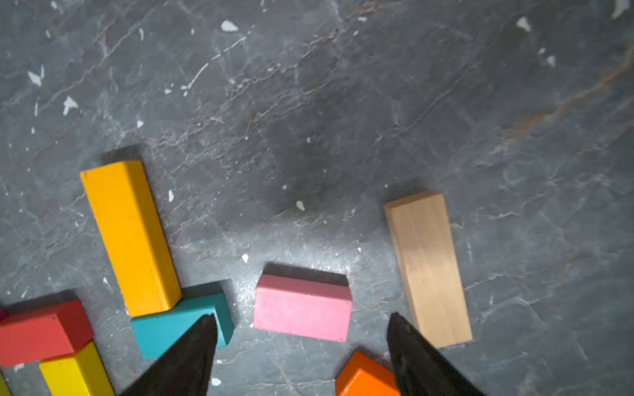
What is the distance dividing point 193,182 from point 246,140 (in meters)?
0.044

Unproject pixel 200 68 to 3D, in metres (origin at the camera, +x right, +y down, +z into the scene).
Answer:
(-0.064, -0.072, 0.132)

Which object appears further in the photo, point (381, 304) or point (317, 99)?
point (381, 304)

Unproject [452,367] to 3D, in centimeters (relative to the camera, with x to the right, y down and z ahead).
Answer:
(4.2, 4.6, 6.5)

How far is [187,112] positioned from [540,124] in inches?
8.23

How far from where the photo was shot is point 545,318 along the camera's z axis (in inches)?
5.82

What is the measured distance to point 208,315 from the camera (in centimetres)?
8.9

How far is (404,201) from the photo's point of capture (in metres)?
0.130

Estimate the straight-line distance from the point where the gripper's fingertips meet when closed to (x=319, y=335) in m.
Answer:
0.056

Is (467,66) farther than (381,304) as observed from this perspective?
No

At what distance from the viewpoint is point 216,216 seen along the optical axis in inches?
5.76

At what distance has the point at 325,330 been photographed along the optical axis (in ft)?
0.463

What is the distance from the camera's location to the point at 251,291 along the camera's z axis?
6.07 inches

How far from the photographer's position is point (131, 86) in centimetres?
13.6

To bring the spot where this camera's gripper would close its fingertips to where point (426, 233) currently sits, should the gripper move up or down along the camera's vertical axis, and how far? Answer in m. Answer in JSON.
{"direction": "up", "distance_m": 0.032}

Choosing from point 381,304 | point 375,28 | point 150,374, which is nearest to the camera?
point 150,374

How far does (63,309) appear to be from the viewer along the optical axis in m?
0.152

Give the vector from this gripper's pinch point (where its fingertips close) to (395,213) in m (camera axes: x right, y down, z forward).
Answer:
(0.049, -0.043, 0.032)

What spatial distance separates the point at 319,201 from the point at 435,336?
0.107 m

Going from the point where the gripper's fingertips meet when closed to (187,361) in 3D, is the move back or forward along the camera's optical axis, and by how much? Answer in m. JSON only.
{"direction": "back", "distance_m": 0.024}

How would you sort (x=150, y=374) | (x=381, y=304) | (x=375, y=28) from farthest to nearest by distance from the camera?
1. (x=381, y=304)
2. (x=375, y=28)
3. (x=150, y=374)

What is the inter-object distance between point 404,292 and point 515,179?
0.308 feet

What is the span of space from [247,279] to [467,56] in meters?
0.184

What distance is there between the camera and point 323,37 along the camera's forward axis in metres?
0.126

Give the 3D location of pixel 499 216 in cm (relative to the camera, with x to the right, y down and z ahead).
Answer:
(12.0, 1.1, 13.8)

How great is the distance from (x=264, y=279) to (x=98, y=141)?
0.442ft
